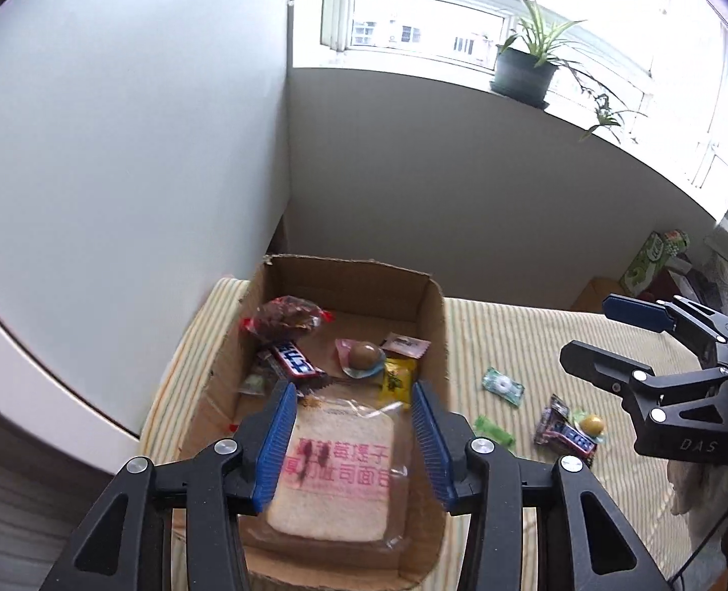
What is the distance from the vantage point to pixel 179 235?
258 mm

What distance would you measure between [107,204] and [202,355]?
16.6 centimetres

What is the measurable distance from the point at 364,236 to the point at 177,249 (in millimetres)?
588

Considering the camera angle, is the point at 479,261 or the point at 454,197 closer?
the point at 454,197

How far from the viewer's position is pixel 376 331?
30.1 cm

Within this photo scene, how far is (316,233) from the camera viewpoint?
0.808m

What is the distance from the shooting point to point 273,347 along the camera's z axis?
0.816 ft

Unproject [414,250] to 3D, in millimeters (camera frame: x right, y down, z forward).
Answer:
(138, -122, 826)

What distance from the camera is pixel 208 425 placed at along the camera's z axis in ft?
0.606

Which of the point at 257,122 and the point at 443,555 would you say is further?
the point at 257,122

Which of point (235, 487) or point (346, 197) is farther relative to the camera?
point (346, 197)

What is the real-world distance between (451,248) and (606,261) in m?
0.548

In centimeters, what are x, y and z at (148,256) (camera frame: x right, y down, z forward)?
(-17.8, -3.4, 21.2)

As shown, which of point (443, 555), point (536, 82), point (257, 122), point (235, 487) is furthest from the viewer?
point (536, 82)

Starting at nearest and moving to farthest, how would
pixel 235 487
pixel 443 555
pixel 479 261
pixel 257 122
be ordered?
pixel 235 487
pixel 443 555
pixel 257 122
pixel 479 261

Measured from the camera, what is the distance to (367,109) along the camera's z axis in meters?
0.564

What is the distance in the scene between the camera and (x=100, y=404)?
0.146 meters

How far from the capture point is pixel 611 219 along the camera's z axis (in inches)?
26.09

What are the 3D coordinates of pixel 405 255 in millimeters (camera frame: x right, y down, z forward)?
(114, -109, 844)

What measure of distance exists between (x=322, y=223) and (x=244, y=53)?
1.678 ft

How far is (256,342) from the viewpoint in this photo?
0.263 meters

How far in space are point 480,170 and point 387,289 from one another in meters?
0.491

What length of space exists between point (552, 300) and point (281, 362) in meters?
0.984
